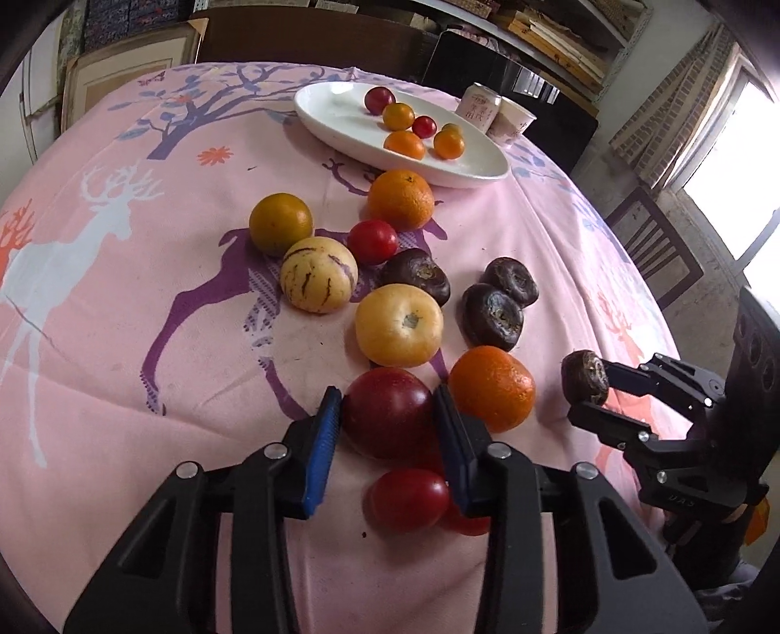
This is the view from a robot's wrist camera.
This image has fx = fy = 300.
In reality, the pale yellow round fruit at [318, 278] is 1.5 inches wide.
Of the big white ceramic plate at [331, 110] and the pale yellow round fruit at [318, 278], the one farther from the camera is the big white ceramic plate.
